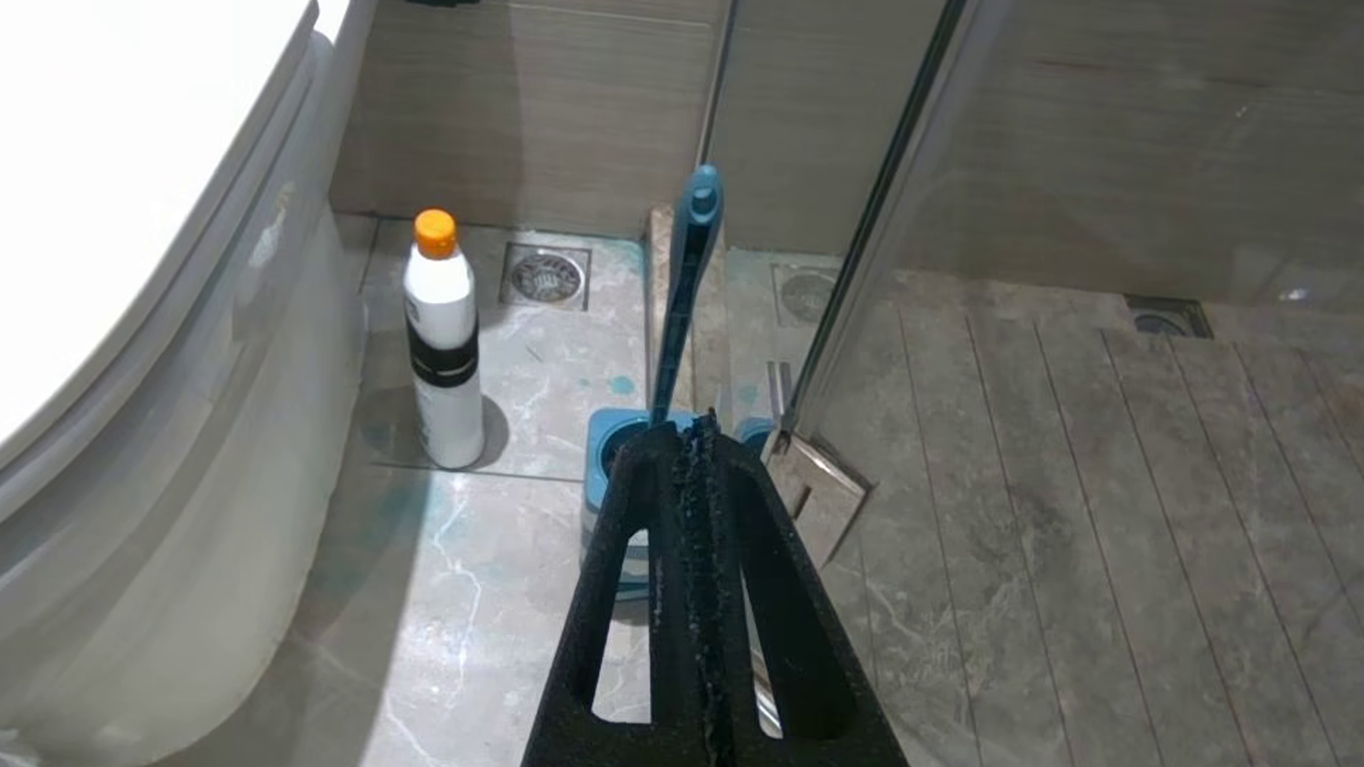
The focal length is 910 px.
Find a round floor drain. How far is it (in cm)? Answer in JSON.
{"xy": [545, 275], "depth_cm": 106.9}
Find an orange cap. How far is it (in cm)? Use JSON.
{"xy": [432, 222], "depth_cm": 71.2}
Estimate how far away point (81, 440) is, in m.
0.383
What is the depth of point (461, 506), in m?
0.884
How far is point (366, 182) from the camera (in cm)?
105.4
